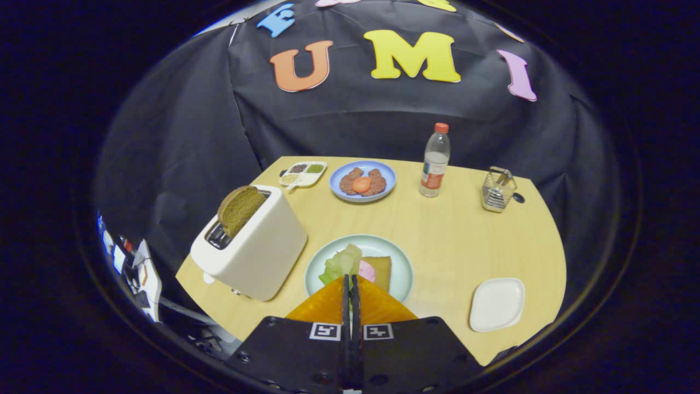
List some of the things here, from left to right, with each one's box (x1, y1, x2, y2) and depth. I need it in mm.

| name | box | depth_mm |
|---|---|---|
| white toaster | [190, 185, 307, 301] | 231 |
| brown bread slice | [217, 186, 265, 237] | 224 |
| white divided sauce dish | [279, 161, 327, 187] | 587 |
| light green plate | [305, 234, 413, 303] | 295 |
| blue plate | [329, 160, 396, 203] | 567 |
| brown meat patty | [340, 167, 364, 195] | 537 |
| orange tomato slice | [352, 177, 371, 193] | 516 |
| brown meat patty | [361, 169, 386, 196] | 518 |
| brown bread slice | [362, 256, 392, 292] | 308 |
| clear plastic bottle | [419, 123, 450, 197] | 375 |
| small metal wire basket | [482, 166, 517, 213] | 369 |

